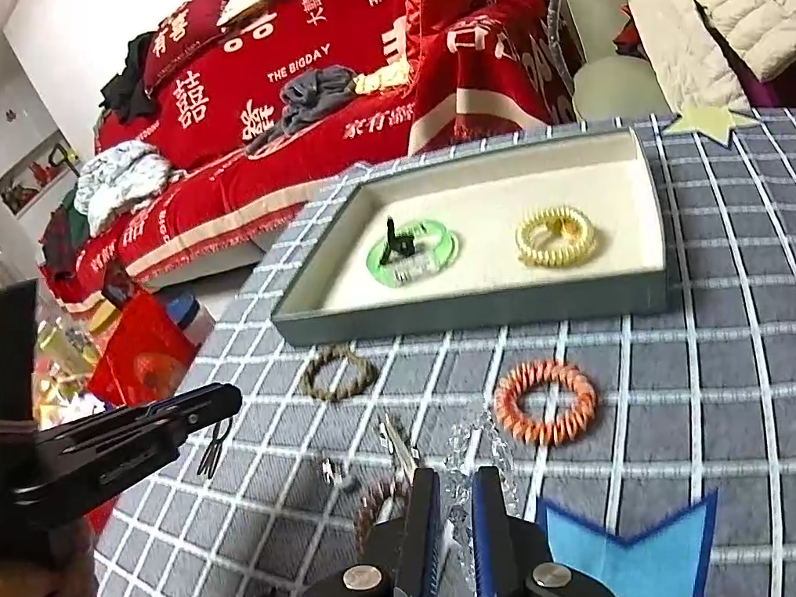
**Question:** How much is the width of the orange coil?
**Answer:** 0.056 metres

**Question:** Estimate the camera's range to the orange coil.
**Answer:** 0.236 metres

**Question:** Depth of the tray from the viewer?
**Answer:** 0.434 metres

